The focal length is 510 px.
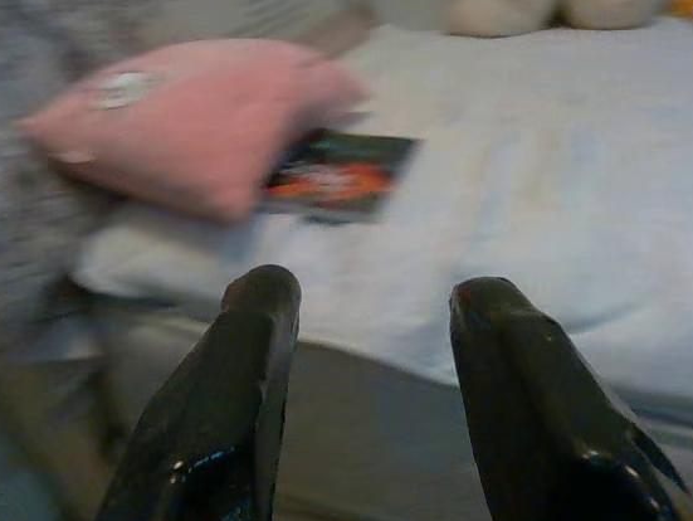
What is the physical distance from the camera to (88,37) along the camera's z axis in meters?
0.621

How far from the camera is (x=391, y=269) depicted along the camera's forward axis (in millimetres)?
478

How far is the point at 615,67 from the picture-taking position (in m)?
0.905

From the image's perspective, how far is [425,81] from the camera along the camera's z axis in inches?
36.83

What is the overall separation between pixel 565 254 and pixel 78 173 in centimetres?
49.4

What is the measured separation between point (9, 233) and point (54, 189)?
0.229 feet

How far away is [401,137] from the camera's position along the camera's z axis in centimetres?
68.5

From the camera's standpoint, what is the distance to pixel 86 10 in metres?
0.620

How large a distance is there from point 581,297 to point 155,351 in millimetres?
444

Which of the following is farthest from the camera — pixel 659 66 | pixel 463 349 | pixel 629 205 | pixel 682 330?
pixel 659 66

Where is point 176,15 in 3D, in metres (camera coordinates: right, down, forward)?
(-0.258, -0.371, 0.767)

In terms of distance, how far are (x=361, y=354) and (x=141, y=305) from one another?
26.8cm

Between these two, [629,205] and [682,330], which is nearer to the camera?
[682,330]

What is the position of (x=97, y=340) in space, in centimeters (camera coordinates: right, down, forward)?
(-28.4, 9.1, 58.1)

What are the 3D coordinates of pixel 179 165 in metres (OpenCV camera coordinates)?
(-0.162, -0.092, 0.493)

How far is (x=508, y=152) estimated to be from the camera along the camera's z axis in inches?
25.22

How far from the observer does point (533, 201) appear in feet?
1.762

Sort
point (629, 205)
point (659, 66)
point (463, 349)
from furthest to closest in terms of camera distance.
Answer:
point (659, 66)
point (629, 205)
point (463, 349)

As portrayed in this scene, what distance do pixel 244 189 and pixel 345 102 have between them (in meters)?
0.294

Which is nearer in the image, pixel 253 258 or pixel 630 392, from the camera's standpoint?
pixel 630 392

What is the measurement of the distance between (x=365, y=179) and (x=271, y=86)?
154 millimetres

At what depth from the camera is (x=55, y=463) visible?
2.412ft

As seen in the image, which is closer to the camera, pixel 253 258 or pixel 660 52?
pixel 253 258
